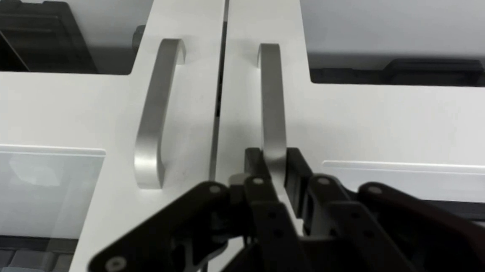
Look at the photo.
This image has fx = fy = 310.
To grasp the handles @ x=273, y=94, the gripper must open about 0.013 m.
